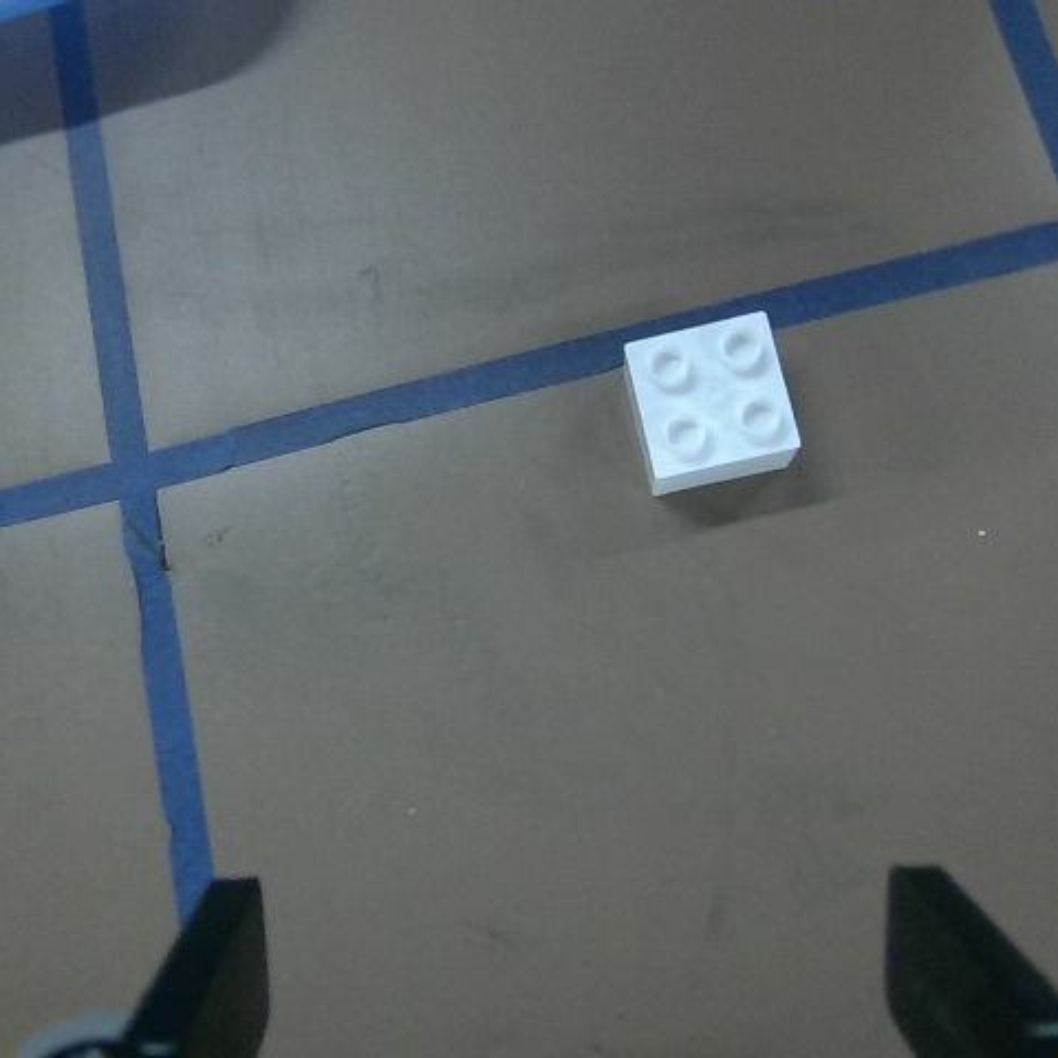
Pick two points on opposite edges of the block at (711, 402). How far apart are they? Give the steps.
Real span ~ 3.3 cm
Edge pixels: (635, 420), (785, 386)
Apparent span = sqrt((785 - 635)**2 + (420 - 386)**2) = 154 px
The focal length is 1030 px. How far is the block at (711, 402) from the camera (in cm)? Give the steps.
Depth = focal length * real span / apparent span = 1030 * 3.3 / 154 = 22.1 cm
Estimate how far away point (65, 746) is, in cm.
24.7
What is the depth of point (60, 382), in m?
0.265
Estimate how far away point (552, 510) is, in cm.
24.3
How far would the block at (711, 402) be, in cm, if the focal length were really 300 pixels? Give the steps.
Depth = focal length * real span / apparent span = 300 * 3.3 / 154 = 6.4 cm
